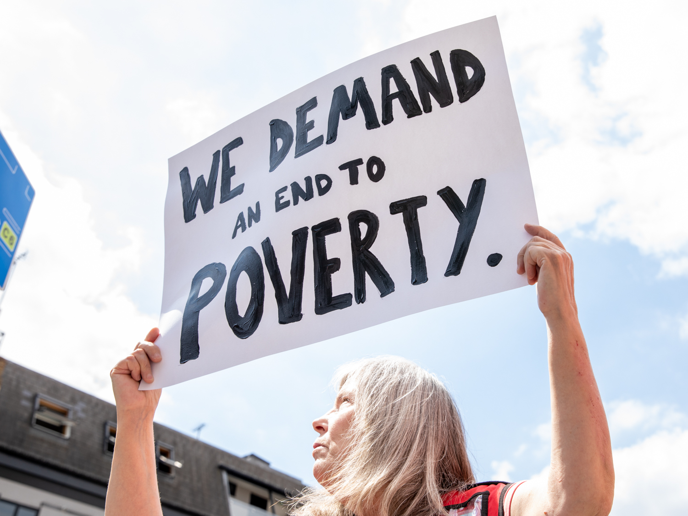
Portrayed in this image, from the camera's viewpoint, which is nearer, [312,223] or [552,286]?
[552,286]

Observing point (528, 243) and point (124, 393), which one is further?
point (124, 393)

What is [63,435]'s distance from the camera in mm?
13242

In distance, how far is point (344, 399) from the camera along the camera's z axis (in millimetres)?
1762

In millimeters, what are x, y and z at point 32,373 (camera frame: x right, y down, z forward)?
(-7499, 2774, 13695)

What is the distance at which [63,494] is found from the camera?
12.4 meters

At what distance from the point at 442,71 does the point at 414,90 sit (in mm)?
102

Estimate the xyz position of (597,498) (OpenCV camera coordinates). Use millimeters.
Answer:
(456, 433, 1021)

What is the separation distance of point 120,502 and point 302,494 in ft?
1.94

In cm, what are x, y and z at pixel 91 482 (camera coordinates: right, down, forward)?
(-573, 511, 1293)

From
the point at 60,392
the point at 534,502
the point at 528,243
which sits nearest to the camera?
the point at 534,502

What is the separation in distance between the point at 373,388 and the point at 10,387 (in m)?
13.9

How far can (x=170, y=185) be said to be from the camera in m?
2.27

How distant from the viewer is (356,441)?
5.20 ft

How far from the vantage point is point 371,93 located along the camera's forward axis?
6.15ft

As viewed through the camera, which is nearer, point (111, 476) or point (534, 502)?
point (534, 502)

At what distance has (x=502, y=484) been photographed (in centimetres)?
125

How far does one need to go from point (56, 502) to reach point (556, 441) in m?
13.9

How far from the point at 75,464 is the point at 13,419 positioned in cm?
168

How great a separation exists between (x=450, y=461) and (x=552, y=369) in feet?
1.73

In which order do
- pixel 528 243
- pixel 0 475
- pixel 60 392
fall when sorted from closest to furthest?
pixel 528 243 < pixel 0 475 < pixel 60 392

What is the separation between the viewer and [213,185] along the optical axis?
214 centimetres

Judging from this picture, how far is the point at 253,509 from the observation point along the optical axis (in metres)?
16.9
